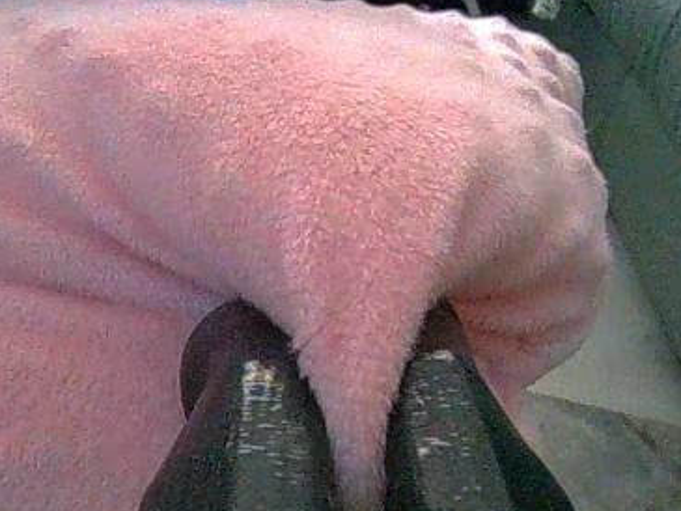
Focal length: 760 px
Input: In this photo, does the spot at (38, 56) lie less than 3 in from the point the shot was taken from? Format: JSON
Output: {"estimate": false}
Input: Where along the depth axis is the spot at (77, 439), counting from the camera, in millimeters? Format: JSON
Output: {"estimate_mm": 97}
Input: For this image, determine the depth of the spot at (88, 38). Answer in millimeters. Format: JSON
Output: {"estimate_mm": 114}
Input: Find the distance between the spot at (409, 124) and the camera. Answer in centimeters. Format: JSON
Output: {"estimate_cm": 8.7}
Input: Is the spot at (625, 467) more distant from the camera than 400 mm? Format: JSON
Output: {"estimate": true}
